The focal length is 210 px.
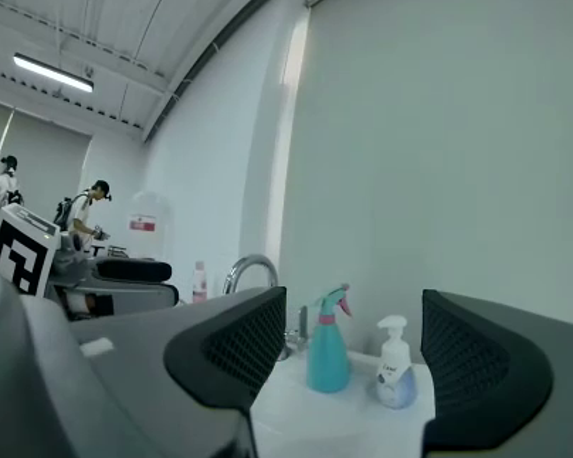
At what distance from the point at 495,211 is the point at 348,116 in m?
0.557

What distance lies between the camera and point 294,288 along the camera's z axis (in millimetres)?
776

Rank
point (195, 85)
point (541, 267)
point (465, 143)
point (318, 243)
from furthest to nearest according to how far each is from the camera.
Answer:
point (195, 85)
point (318, 243)
point (465, 143)
point (541, 267)

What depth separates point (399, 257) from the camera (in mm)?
504

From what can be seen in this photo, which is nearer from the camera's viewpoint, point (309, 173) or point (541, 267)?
point (541, 267)

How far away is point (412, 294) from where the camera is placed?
473mm

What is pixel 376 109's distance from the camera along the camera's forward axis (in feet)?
1.887

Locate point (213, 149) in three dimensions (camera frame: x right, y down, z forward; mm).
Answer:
(-383, -384, 1062)

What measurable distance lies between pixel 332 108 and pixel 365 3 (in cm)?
63.1

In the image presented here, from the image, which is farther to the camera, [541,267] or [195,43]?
[195,43]

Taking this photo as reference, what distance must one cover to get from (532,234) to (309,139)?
77.5 centimetres

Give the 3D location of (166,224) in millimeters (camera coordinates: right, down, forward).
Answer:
(-872, -10, 1568)

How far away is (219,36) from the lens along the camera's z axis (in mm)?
1498

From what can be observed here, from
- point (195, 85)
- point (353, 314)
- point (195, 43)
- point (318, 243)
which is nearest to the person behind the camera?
point (353, 314)

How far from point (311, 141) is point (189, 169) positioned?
2.923 ft

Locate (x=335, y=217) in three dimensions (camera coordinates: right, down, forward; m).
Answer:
(0.152, -0.034, 0.666)

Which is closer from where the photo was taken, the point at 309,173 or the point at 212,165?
the point at 309,173

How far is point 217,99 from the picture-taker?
119.0cm

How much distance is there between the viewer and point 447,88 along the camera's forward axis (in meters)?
0.401

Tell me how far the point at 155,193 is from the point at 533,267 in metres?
1.967

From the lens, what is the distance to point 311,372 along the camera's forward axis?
393 millimetres

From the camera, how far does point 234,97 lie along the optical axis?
0.993 m

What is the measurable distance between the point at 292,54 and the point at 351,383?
1310mm
